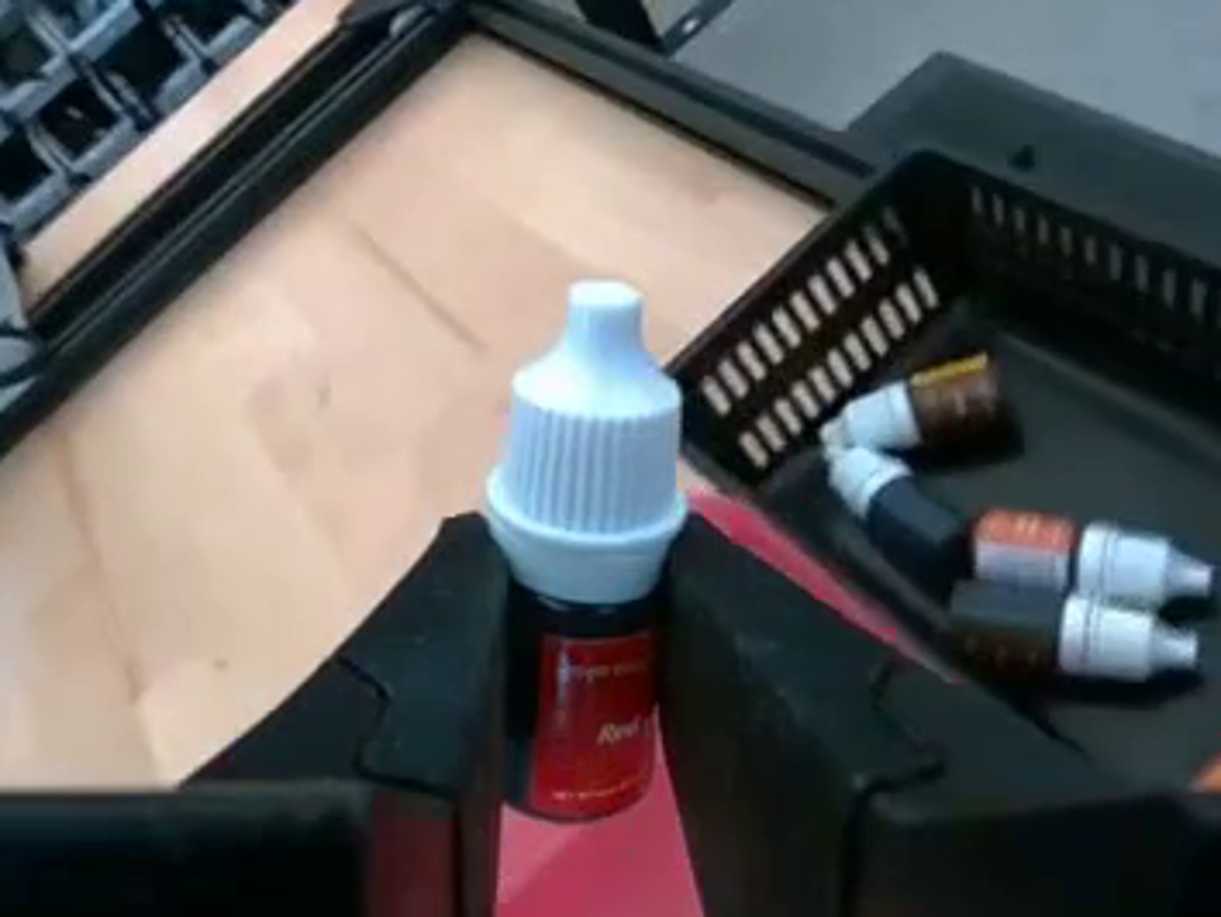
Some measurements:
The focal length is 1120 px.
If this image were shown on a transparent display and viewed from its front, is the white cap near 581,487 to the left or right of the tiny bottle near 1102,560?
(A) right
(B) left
B
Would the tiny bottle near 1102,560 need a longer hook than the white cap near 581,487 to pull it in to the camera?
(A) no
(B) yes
B
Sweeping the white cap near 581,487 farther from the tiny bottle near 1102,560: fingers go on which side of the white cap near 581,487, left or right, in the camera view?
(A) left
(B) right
B
